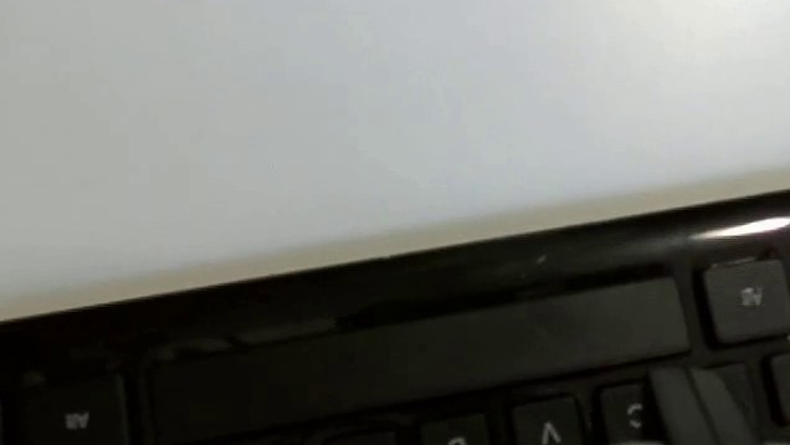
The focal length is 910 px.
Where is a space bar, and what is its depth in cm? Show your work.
Position in the image: (421, 361)
Endpoints: (158, 407), (682, 312)
Apparent span = √((682 − 158)² + (407 − 312)²) = 533 px
Actual span ≈ 11.0 cm
Depth = focal length × actual span ÷ apparent span = 910 × 11.0 ÷ 533 = 18.8 cm
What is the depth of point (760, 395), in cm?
19.5
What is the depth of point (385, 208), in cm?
21.0
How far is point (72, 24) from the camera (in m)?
0.208
